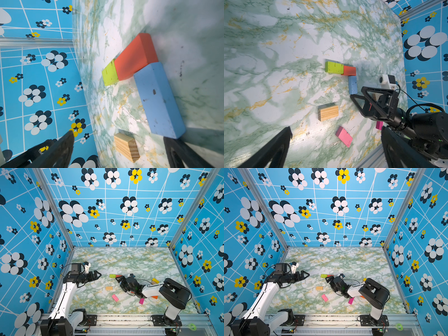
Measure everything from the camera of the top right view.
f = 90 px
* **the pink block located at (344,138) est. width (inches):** 1.2
